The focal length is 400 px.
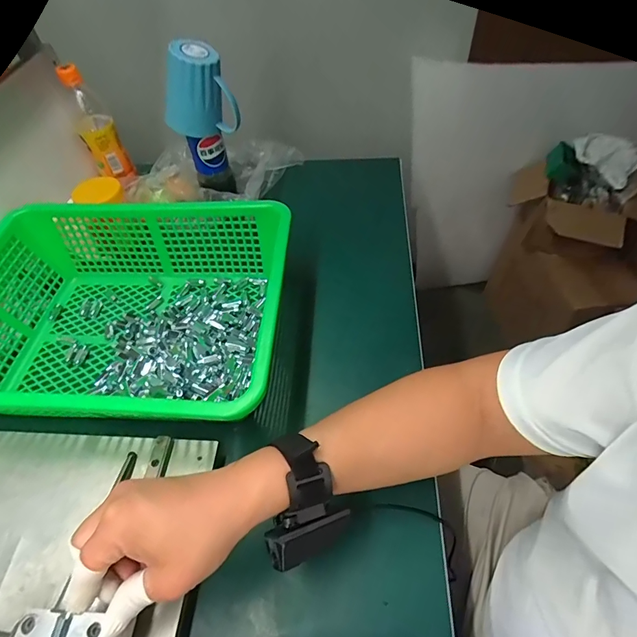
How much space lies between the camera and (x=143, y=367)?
1.535 ft

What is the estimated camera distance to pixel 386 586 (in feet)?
1.19

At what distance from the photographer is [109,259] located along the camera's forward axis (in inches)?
23.74

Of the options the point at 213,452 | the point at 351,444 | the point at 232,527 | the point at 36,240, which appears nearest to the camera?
the point at 232,527

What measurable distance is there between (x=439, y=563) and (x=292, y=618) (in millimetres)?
142

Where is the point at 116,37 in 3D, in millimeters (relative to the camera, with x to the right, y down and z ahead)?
(-542, -754, 1065)

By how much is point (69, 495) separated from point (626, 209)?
1176 mm

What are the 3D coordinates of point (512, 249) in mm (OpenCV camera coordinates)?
(617, -219, 1259)

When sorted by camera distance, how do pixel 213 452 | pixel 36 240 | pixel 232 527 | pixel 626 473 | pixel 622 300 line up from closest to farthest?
pixel 626 473 → pixel 232 527 → pixel 213 452 → pixel 36 240 → pixel 622 300

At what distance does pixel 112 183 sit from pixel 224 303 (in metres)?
0.26

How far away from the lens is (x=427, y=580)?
361 mm

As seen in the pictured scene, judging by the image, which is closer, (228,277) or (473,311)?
(228,277)

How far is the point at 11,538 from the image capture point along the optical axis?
0.38m

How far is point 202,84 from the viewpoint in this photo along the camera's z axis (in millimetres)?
558

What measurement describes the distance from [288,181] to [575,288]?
30.11 inches

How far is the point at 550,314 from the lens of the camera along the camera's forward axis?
39.42 inches

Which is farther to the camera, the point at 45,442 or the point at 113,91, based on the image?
the point at 113,91

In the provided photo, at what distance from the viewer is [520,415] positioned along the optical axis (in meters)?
0.30

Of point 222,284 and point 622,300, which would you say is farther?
point 622,300

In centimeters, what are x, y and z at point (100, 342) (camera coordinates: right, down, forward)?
(-30.0, 3.3, 54.5)

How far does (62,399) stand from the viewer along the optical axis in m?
0.37

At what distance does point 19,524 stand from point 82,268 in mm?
367

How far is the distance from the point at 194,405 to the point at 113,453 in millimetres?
144
